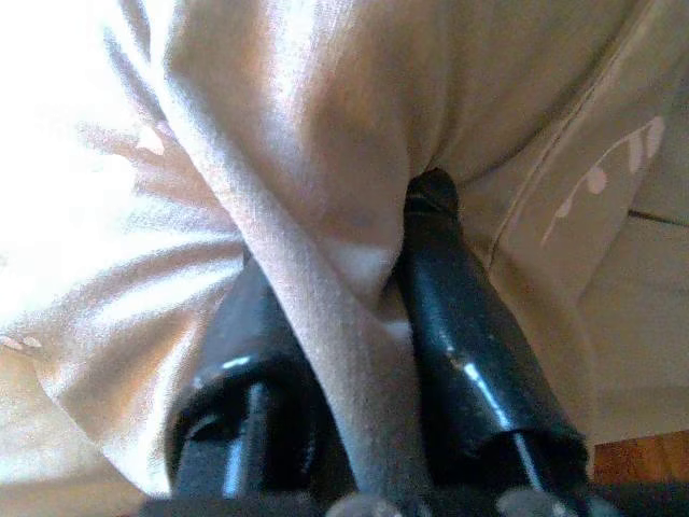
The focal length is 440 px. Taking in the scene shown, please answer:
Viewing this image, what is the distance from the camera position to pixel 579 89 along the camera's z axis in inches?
3.57

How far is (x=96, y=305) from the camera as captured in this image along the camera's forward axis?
0.088 meters

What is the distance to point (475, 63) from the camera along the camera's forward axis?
7.4cm

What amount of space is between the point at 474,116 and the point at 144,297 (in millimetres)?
74

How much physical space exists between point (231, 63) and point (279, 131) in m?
0.013

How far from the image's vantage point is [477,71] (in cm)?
7.5

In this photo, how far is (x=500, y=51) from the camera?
7.6 centimetres

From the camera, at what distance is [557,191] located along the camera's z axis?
0.101m

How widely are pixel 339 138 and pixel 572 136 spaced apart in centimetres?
6.1

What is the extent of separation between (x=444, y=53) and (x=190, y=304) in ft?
0.208

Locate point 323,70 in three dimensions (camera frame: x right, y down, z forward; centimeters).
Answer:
(-0.3, -2.6, 5.9)

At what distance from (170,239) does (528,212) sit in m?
0.079

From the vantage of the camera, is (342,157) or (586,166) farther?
(586,166)

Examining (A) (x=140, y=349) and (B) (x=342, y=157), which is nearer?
(B) (x=342, y=157)

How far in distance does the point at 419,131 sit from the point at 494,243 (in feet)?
0.127

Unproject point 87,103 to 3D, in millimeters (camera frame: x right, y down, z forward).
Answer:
(-55, -34, 93)

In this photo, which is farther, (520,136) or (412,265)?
(520,136)

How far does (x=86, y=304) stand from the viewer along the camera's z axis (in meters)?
0.088

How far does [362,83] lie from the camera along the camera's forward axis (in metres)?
0.061

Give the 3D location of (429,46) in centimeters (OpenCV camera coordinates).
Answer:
(1.3, -3.2, 6.5)

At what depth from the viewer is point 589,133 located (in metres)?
0.095
